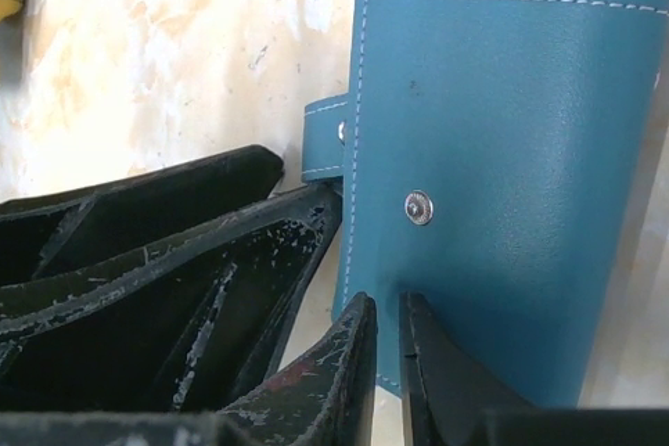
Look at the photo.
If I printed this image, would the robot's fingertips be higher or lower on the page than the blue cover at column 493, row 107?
lower

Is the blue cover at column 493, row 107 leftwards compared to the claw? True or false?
false

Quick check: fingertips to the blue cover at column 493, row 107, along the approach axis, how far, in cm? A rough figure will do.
2

